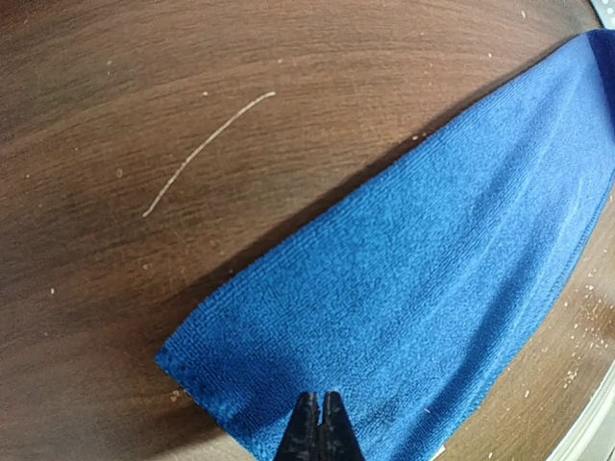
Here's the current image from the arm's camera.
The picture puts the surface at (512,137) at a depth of 0.138m.
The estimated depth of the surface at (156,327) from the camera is 0.086m.
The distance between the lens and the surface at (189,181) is 0.088m.
